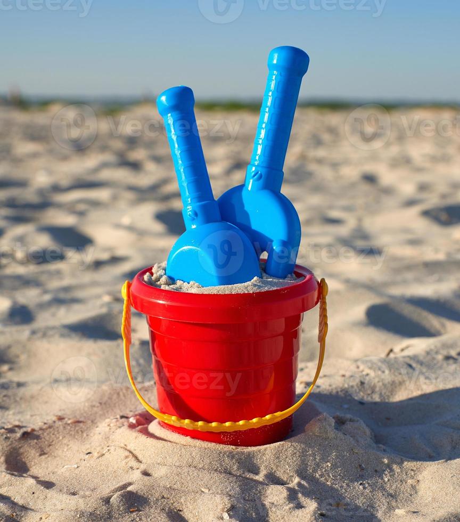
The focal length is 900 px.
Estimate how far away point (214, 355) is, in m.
0.740
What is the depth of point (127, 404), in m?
0.890
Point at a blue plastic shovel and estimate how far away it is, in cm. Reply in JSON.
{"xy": [267, 169], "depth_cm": 78.1}
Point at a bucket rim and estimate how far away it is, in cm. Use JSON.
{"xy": [227, 301], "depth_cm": 72.0}
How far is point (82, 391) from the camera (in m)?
0.925
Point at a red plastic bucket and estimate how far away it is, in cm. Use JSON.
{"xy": [226, 355], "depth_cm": 73.9}
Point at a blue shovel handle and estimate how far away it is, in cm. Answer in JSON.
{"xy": [276, 117], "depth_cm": 77.4}
